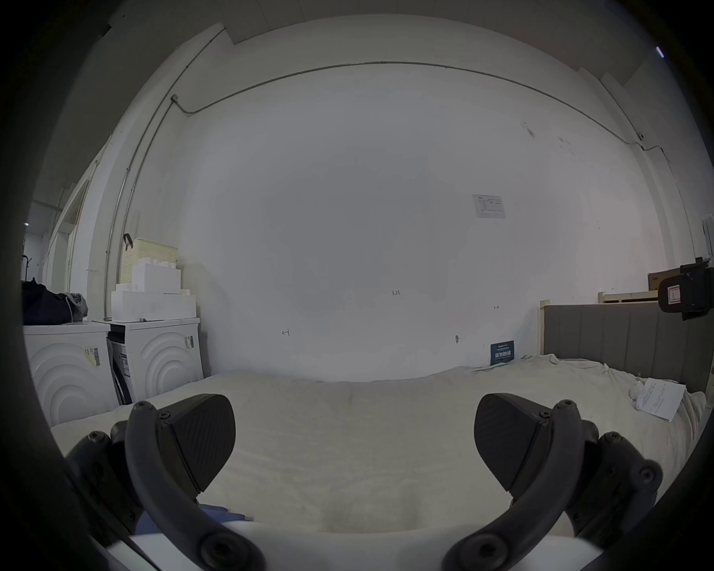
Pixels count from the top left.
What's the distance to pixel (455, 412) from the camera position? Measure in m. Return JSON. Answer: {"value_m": 0.625}
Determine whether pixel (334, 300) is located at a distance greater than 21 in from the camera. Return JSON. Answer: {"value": true}
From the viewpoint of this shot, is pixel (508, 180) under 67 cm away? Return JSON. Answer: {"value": false}
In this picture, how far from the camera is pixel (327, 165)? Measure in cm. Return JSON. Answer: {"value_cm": 129.2}
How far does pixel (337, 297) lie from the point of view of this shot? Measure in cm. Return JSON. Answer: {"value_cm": 121.8}
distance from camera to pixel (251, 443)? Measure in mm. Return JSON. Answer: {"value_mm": 475}
